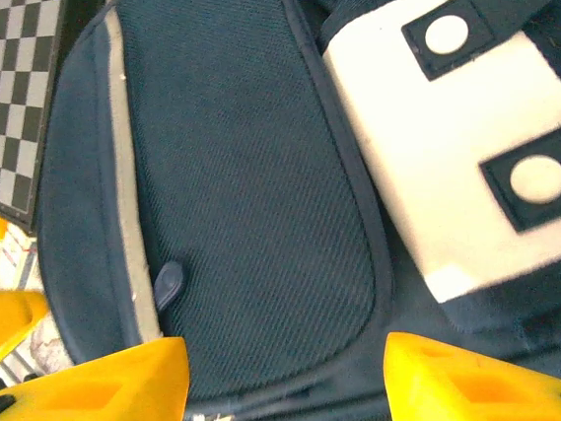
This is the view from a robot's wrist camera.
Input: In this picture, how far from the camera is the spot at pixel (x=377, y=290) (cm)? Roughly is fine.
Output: 13 cm.
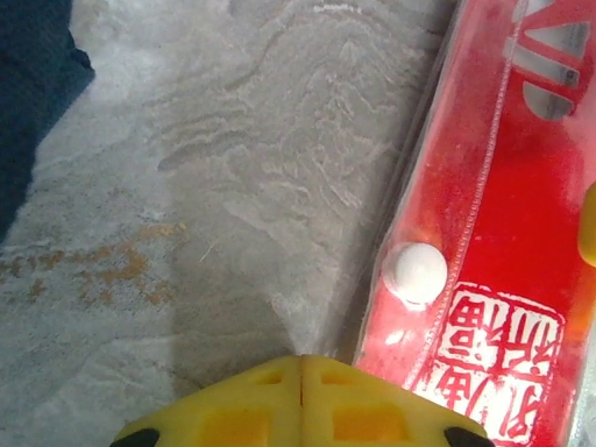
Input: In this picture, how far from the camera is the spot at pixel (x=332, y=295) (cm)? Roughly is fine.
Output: 11 cm.
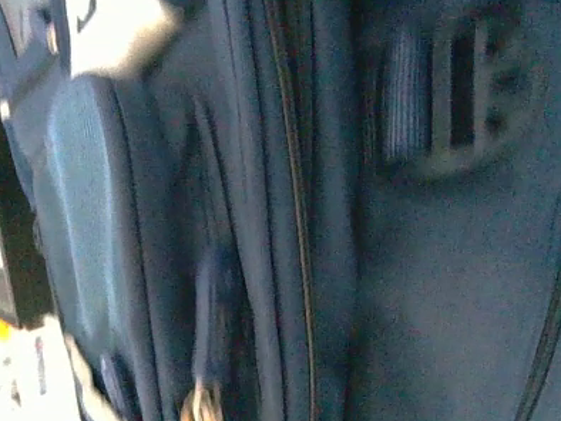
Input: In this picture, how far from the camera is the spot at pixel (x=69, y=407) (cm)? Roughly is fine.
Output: 54 cm.
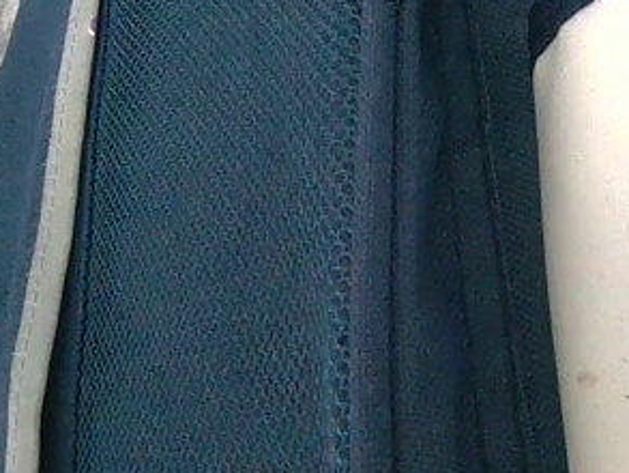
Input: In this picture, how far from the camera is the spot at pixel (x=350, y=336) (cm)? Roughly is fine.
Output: 9 cm.
